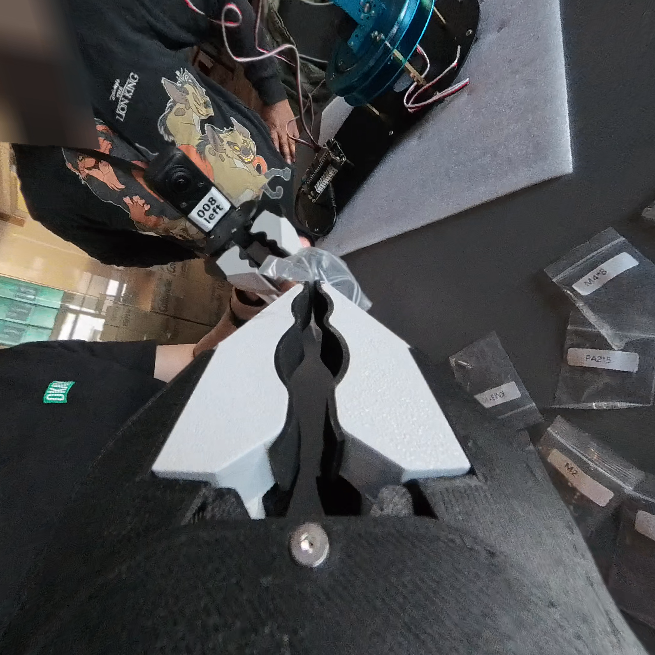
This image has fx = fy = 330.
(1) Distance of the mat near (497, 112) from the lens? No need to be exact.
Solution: The distance from the camera to the mat near (497, 112) is 27cm.
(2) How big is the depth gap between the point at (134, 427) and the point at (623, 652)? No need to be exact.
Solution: The point at (134, 427) is farther from the camera than the point at (623, 652) by 3cm.
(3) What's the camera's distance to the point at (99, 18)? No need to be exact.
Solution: The image puts the point at (99, 18) at a depth of 58cm.
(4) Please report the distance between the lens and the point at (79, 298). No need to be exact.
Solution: In this image, the depth of the point at (79, 298) is roughly 210cm.
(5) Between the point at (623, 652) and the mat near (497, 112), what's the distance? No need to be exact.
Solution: The point at (623, 652) and the mat near (497, 112) are 33cm apart.
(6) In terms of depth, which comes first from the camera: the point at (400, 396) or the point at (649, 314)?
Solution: When the point at (400, 396) and the point at (649, 314) are compared by distance to the camera, the closer is the point at (400, 396).
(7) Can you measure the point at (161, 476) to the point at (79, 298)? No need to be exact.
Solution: The 3D distance between the point at (161, 476) and the point at (79, 298) comes to 260cm.
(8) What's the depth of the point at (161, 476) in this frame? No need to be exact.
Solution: The range from the camera to the point at (161, 476) is 6cm.
